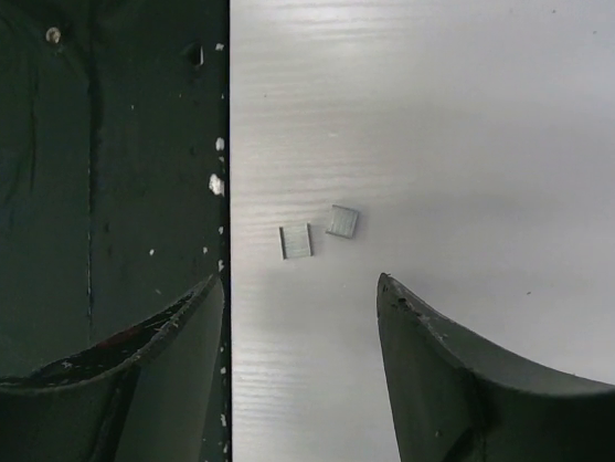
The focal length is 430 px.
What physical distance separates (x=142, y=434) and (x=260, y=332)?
0.398 ft

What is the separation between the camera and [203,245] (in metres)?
0.20

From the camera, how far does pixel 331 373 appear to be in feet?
0.63

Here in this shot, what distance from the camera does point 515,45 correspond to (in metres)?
0.19

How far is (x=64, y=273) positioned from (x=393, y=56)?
17.8 centimetres

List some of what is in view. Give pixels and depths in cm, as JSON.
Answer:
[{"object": "black strip", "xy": [102, 159], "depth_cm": 19.7}]

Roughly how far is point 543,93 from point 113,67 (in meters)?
0.19

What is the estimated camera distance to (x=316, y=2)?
0.633 feet

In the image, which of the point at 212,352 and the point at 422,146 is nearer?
the point at 212,352

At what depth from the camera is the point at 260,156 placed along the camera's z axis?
0.20 metres

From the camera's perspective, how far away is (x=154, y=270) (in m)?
0.20

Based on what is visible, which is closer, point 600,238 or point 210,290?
point 210,290

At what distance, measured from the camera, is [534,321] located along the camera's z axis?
0.19 metres

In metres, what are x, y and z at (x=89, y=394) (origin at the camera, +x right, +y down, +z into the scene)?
(-0.029, 0.022, 0.057)

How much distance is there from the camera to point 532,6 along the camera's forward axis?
186mm

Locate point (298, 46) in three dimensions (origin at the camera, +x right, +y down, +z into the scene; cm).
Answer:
(-0.4, -8.3, 19.4)

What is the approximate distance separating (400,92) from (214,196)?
0.10 metres
